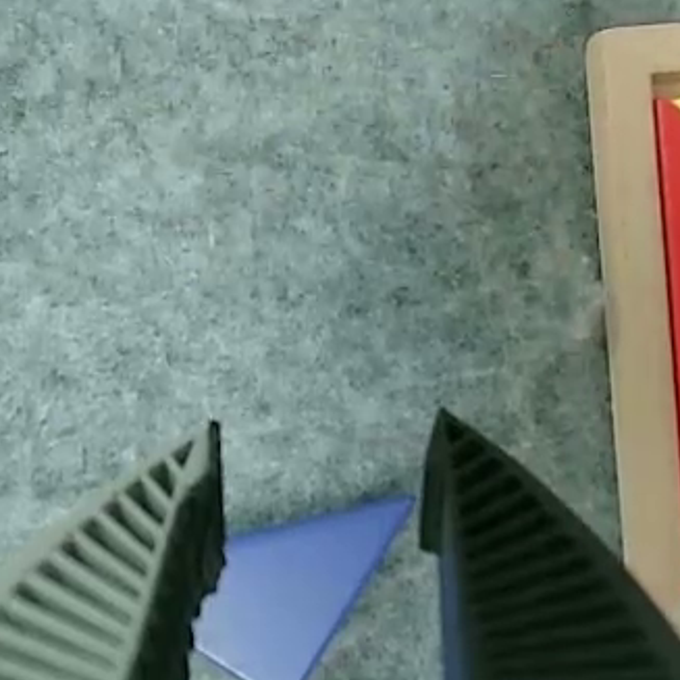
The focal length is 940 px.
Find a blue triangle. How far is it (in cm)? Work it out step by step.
Position in the image: (292, 597)
Opposite edges: (239, 534), (352, 605)
Span in pixels = √((352 - 239)² + (605 - 534)²) = 133 px
True span ≈ 2.5 cm
Depth = focal length × true span / span in pixels = 940 × 2.5 / 133 = 17.7 cm
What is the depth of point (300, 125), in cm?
18.3
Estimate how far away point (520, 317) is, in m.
0.18
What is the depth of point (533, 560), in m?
0.10
